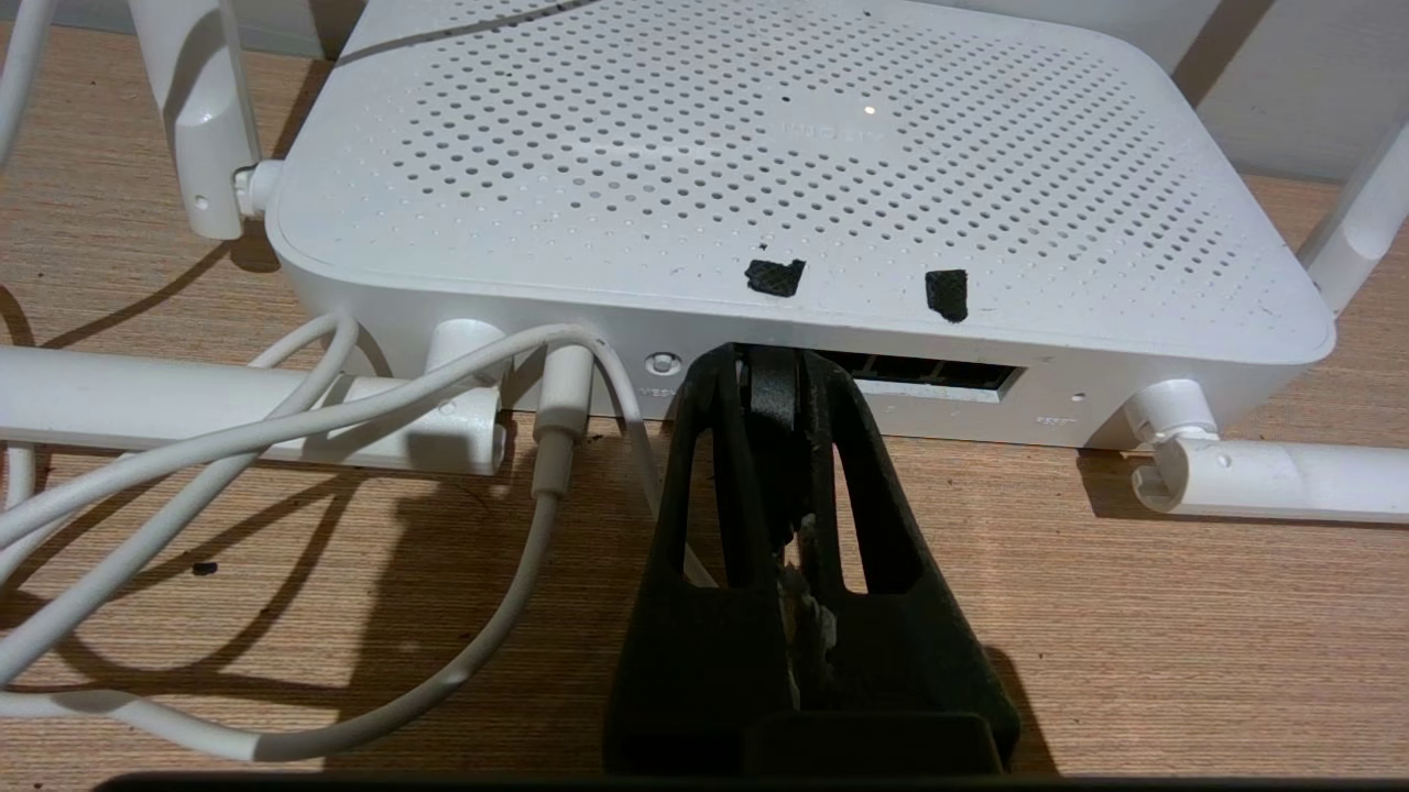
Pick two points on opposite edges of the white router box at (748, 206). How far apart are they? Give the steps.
Actual size ~ 20.2 cm
Edges: (281, 174), (1285, 244)
Size in the image = sqrt((1285 - 281)**2 + (244 - 174)**2) = 1006 px
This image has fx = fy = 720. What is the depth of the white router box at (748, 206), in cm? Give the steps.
Depth = focal length * actual size / size in the image = 720 * 20.2 / 1006 = 14.5 cm
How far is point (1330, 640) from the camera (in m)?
0.144
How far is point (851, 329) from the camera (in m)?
0.123
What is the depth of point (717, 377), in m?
0.118
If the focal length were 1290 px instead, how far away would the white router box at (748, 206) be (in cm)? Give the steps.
Depth = focal length * actual size / size in the image = 1290 * 20.2 / 1006 = 25.9 cm
